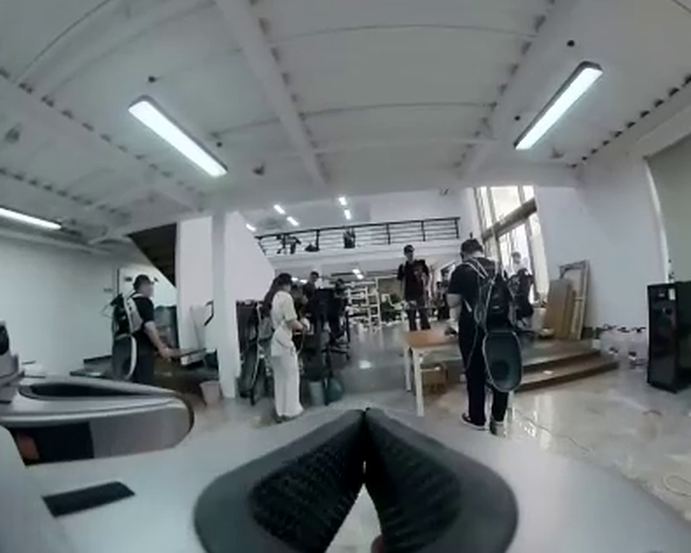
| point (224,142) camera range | 2543 millimetres. |
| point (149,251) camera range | 4634 millimetres. |
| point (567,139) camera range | 2482 millimetres. |
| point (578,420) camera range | 1583 millimetres. |
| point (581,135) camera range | 2363 millimetres. |
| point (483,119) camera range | 2327 millimetres. |
